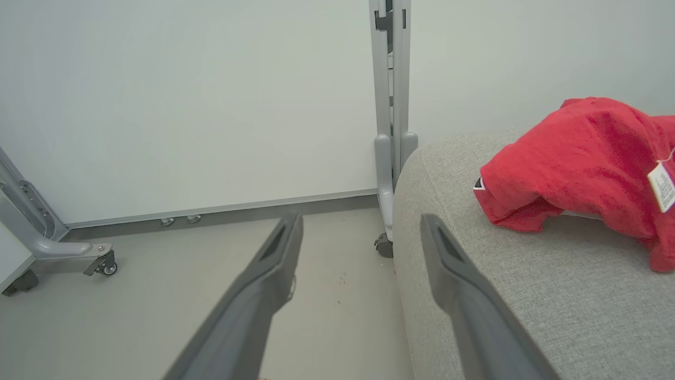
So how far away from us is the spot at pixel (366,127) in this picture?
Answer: 0.73 m.
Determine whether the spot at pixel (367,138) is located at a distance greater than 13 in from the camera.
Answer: yes
